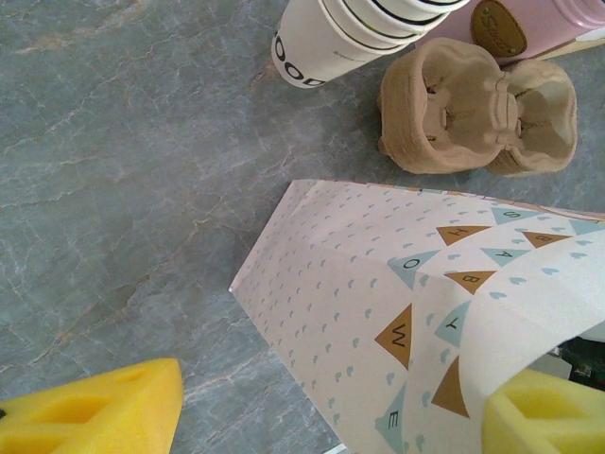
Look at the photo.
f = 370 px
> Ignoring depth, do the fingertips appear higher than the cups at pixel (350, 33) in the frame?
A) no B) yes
A)
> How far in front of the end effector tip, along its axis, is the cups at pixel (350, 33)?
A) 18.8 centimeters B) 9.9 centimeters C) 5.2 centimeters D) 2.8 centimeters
A)
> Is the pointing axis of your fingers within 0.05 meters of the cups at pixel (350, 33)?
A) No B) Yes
A)
